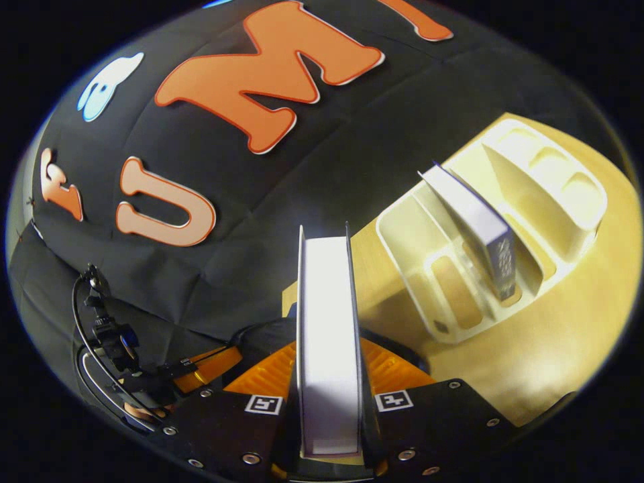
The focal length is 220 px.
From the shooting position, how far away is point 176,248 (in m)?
0.60

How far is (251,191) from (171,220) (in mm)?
264

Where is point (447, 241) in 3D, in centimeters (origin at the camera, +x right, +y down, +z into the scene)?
(27.9, -0.3, 42.0)

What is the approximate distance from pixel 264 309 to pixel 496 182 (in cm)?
92.3

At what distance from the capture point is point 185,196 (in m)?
0.45

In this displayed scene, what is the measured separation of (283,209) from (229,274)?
1.259 ft

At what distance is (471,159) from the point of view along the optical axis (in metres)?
0.28

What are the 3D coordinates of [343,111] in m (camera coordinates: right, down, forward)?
(0.043, -0.300, 0.360)

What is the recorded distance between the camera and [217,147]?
36.7 cm

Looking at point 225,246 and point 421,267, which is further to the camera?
point 225,246

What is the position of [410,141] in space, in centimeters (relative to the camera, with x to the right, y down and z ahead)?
(21.7, -27.9, 44.1)

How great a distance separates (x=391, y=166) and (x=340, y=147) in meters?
0.15

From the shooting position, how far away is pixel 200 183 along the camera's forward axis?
1.409ft

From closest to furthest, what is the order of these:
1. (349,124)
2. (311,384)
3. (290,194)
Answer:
1. (311,384)
2. (349,124)
3. (290,194)

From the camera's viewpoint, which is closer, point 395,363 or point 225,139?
point 395,363

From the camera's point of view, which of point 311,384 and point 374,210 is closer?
point 311,384

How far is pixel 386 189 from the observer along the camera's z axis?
57.0cm

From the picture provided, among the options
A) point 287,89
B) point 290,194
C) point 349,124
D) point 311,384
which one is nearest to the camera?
point 311,384

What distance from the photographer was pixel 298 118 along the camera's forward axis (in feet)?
1.18

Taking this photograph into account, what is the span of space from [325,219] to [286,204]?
0.429ft

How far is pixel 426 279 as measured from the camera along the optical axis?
16.33 inches

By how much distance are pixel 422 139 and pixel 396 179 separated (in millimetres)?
148

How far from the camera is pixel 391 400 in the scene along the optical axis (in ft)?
0.19
